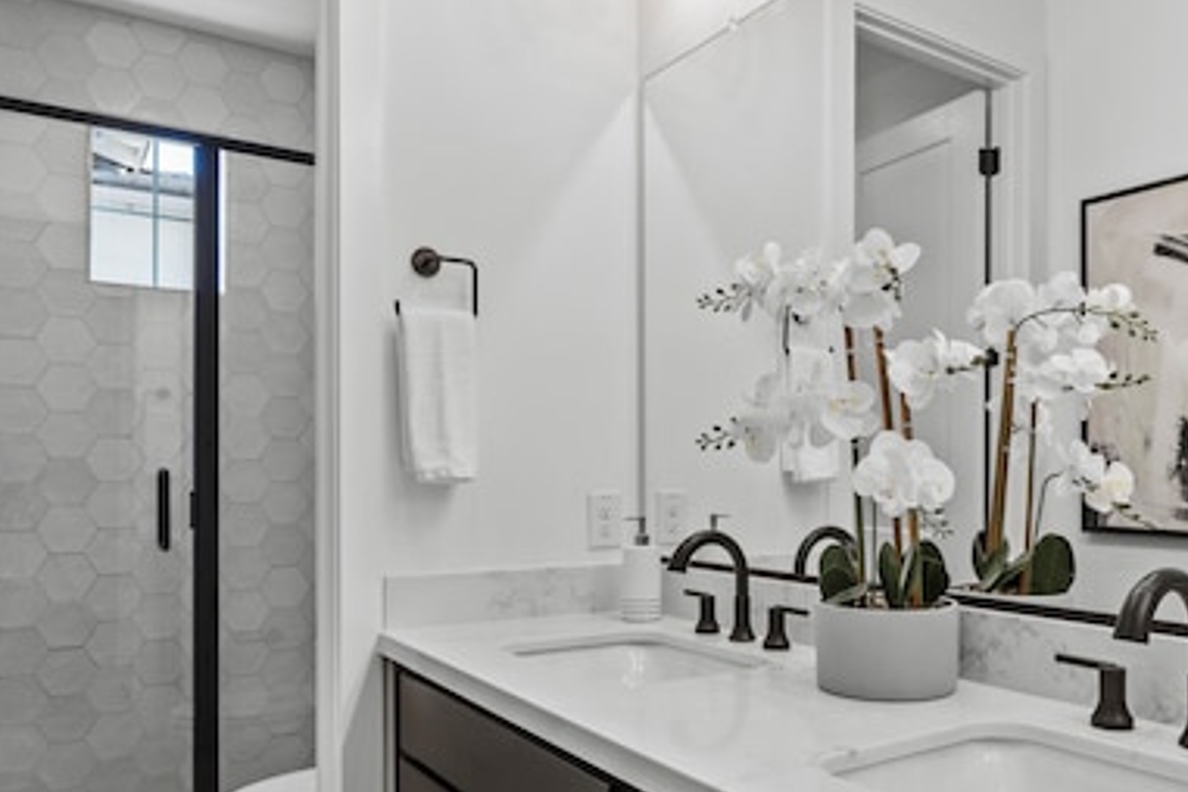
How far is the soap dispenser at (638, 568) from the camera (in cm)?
194.4
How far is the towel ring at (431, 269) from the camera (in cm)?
184.6
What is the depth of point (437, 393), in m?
1.811
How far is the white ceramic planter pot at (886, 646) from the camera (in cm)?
128.3
